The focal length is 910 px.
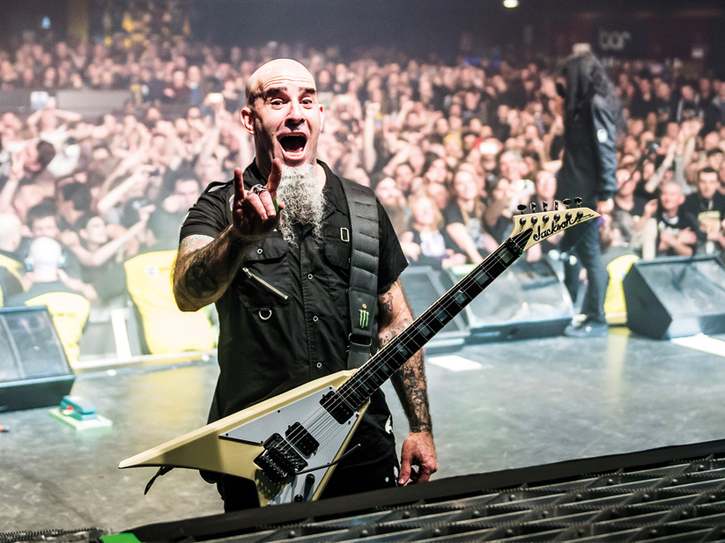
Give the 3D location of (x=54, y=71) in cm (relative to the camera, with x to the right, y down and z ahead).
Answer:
(-243, -158, 699)

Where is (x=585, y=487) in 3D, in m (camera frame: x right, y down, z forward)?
(0.31, 0.30, 1.31)

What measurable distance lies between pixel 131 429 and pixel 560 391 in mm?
2891

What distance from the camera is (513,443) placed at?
518 centimetres

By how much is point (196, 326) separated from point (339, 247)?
5.04 meters

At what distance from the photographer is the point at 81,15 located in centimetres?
705

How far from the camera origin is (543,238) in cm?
228

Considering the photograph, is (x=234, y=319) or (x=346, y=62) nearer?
(x=234, y=319)

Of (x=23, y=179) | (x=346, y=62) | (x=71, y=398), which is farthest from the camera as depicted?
(x=346, y=62)

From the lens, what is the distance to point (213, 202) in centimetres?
229

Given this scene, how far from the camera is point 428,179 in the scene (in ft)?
27.1

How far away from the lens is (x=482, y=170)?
27.8ft

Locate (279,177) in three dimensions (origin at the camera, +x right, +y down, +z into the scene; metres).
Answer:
(-0.16, -0.19, 1.80)

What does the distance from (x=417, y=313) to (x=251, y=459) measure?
15.3 ft

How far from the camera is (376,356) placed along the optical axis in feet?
6.97

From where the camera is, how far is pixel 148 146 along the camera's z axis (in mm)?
7309

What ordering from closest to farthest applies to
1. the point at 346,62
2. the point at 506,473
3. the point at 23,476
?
1. the point at 506,473
2. the point at 23,476
3. the point at 346,62

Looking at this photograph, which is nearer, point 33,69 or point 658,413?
point 658,413

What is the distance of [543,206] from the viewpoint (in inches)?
88.6

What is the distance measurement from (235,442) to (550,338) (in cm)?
634

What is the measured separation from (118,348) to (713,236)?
5890 mm

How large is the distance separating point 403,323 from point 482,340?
5.50 meters

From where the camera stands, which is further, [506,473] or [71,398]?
[71,398]
